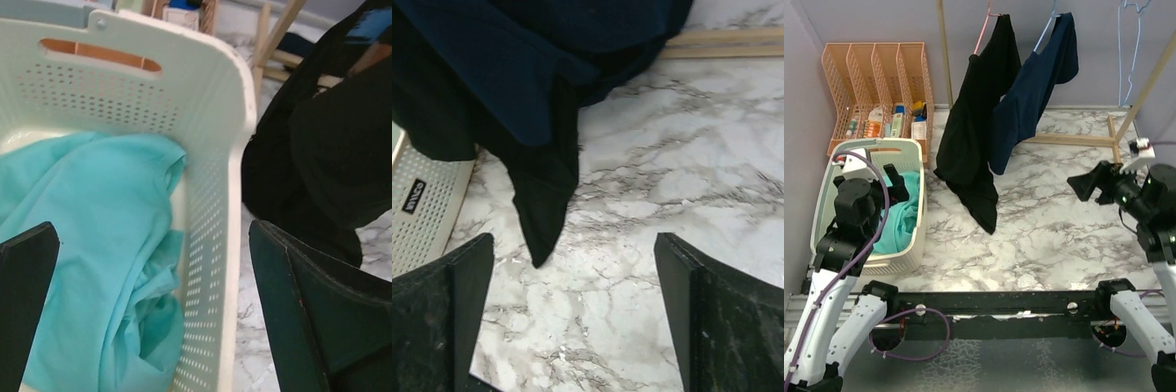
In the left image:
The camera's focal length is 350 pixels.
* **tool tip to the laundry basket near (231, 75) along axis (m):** 0.177
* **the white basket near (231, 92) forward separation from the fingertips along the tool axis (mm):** 168
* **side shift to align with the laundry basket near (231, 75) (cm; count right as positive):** 6.2
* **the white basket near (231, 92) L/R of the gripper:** right
